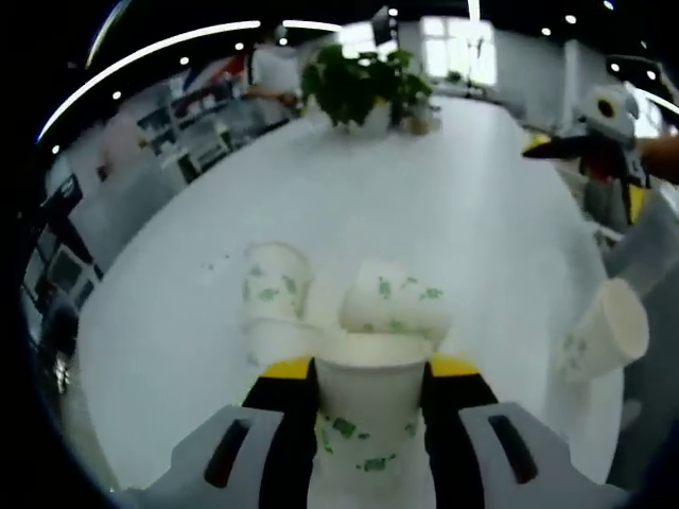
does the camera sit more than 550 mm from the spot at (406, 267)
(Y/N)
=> N
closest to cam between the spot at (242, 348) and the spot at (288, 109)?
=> The spot at (242, 348)
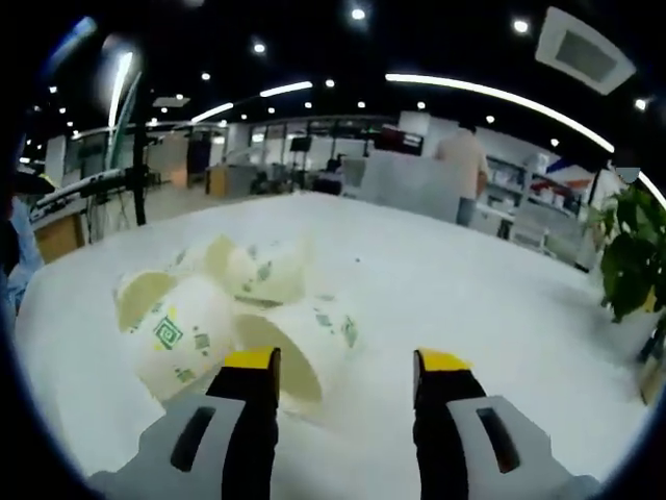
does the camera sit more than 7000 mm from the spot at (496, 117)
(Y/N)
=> N
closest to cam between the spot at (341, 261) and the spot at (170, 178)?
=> The spot at (341, 261)
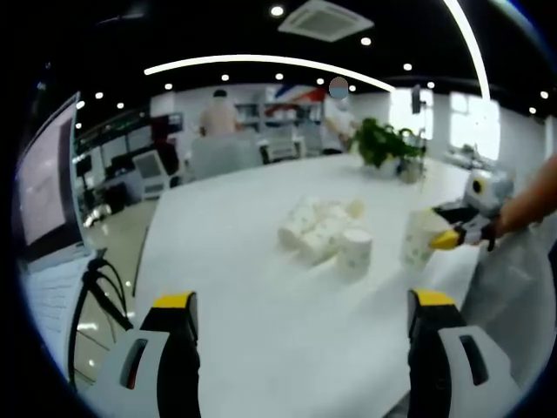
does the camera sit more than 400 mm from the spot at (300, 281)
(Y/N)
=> N
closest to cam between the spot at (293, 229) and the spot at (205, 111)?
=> The spot at (293, 229)
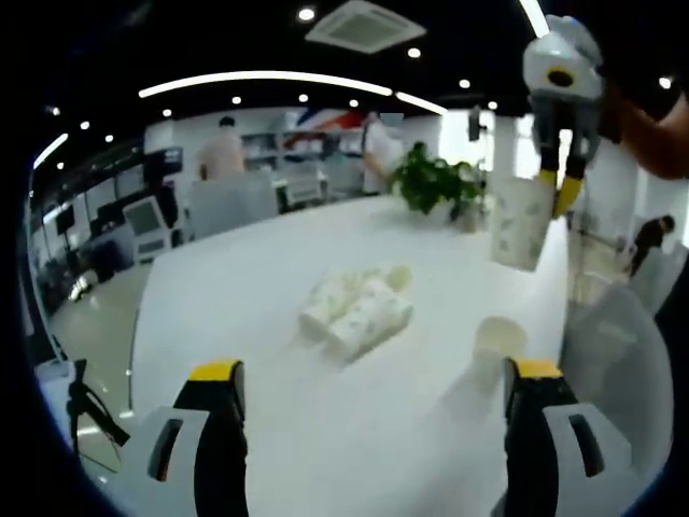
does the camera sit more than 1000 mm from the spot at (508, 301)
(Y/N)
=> N
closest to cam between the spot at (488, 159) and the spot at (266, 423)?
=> The spot at (266, 423)
